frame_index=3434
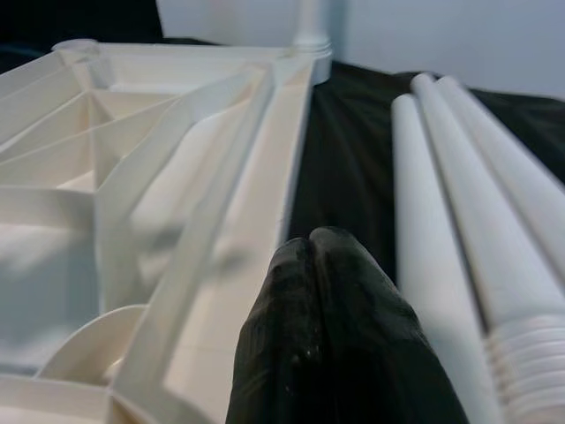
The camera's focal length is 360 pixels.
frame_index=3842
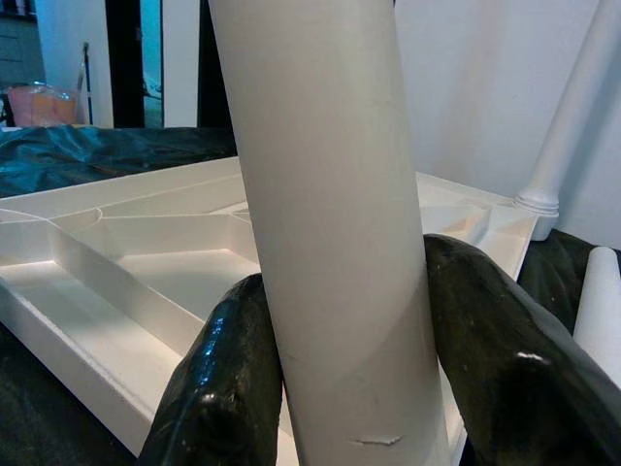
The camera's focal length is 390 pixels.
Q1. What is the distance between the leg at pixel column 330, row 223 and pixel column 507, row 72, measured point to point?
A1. About 23.6 inches

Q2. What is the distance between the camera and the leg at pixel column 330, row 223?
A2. About 2.8 inches

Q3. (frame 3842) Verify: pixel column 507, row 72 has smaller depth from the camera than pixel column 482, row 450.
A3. No

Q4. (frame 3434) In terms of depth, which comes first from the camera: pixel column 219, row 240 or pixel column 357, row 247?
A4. Pixel column 357, row 247

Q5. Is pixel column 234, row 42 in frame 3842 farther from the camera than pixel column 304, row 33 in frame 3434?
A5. No

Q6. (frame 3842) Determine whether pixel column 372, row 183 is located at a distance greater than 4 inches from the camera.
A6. No

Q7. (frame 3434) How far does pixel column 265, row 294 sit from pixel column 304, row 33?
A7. About 17.6 inches

